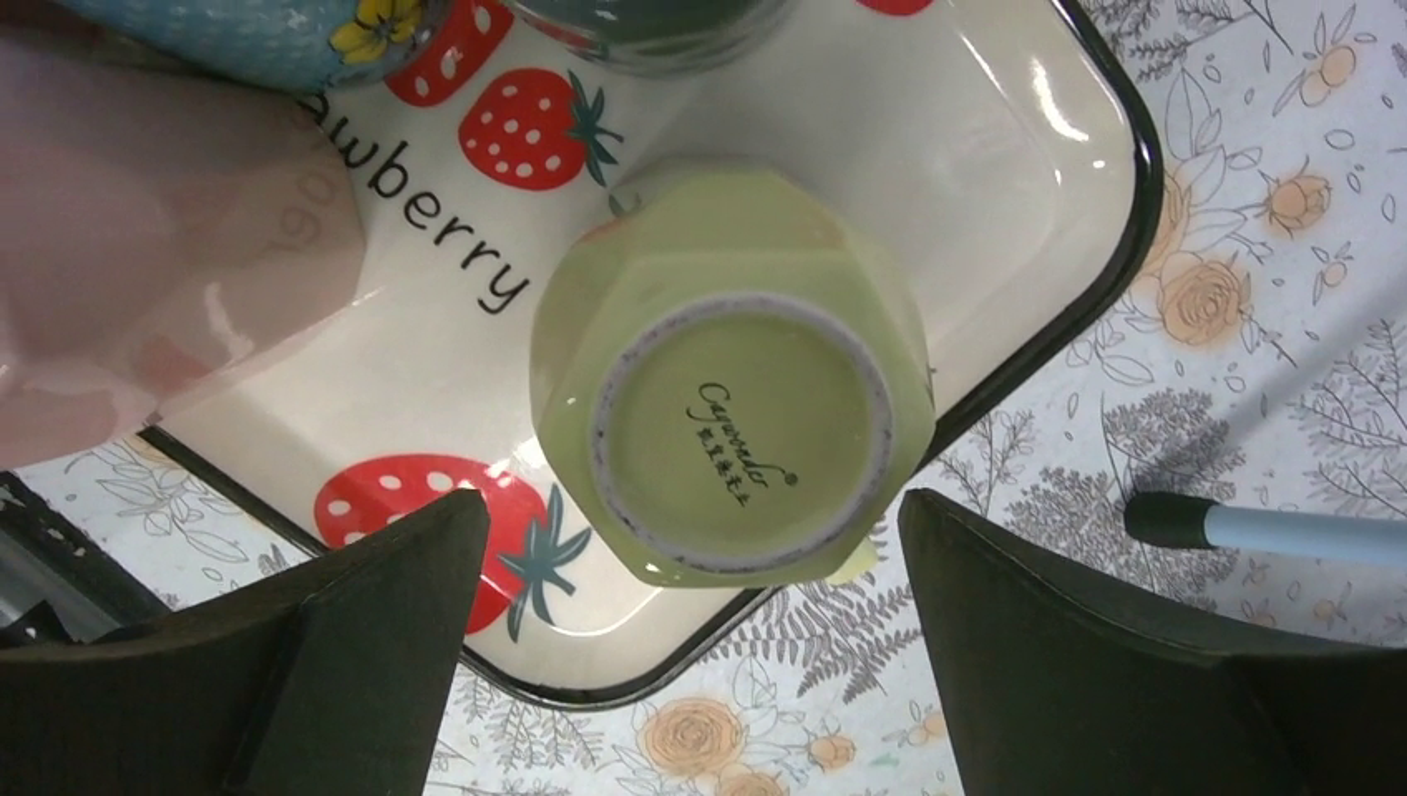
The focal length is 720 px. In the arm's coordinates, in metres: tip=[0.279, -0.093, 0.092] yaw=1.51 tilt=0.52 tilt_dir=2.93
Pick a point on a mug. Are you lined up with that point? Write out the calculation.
Mug: pixel (730, 385)
Going straight down, the gripper lands at: (696, 495)
Offset right in the image ≈ 0.003 m
Offset up in the image ≈ 0.034 m
Image right, in the arm's axes = (cos(yaw), sin(yaw)) = (cos(1.51), sin(1.51)) = (0.061, 0.998)
Image up, in the arm's axes = (-sin(yaw), cos(yaw)) = (-0.998, 0.061)
Move = offset right × image right + offset up × image up = 0.003 × (0.061, 0.998) + 0.034 × (-0.998, 0.061) = (-0.034, 0.005) m
New position = tip + move = (0.279, -0.093) + (-0.034, 0.005) = (0.245, -0.088) m
Distance to move = √((-0.034)² + 0.005²) = 0.034 m
Lined up (within 0.02 m)? 0.034 ≥ 0.02, so no
